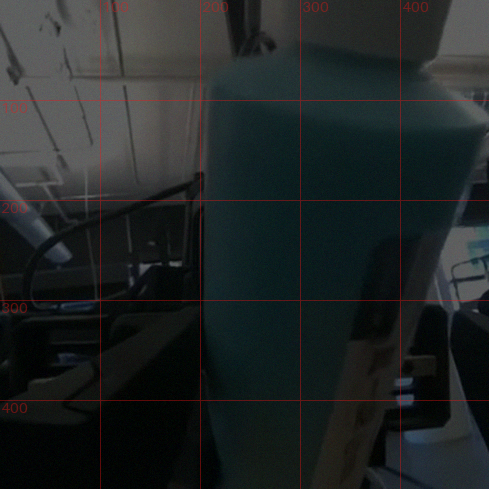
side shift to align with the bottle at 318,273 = 6 mm left
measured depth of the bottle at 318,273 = 73 mm
